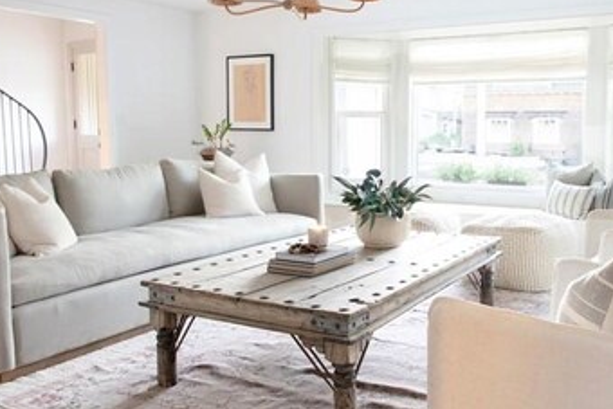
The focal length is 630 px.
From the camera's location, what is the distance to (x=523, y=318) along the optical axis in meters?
1.51

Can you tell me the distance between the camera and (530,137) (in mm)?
5880

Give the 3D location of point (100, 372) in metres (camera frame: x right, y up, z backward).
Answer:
(-0.93, -0.77, -3.08)

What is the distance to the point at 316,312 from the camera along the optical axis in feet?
7.46

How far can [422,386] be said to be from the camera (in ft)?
8.78

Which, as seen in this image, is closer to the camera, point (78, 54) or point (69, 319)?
point (69, 319)

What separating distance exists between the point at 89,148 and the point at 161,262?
16.3 ft

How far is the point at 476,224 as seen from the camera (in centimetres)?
429

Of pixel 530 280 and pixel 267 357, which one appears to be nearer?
pixel 267 357

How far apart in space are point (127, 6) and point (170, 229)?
3081mm

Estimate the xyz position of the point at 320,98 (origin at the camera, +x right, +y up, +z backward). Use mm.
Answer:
(155, 1047, -6245)

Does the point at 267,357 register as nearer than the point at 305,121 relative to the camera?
Yes

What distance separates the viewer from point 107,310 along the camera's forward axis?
3468 mm

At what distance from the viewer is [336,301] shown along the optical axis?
7.70 feet

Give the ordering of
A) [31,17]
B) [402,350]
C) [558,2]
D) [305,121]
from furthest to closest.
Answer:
1. [31,17]
2. [305,121]
3. [558,2]
4. [402,350]

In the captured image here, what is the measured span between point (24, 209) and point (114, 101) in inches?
116

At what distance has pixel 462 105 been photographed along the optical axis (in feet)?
20.5

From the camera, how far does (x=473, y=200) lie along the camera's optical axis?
6.11m

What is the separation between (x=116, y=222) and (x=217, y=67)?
3.02 meters

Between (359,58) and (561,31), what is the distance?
195 cm

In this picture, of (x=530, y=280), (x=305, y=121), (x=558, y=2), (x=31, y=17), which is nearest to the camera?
(x=530, y=280)

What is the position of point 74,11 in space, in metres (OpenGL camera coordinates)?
(-1.99, 1.69, -5.90)

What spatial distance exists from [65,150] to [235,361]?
6.11m
